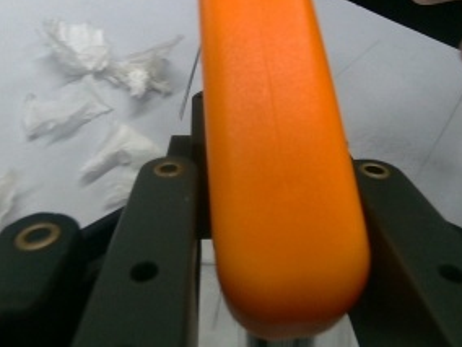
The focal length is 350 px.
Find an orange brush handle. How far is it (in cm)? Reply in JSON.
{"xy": [287, 210], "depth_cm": 6.6}
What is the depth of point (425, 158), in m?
0.247
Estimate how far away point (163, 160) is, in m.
0.090
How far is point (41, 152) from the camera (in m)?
0.199
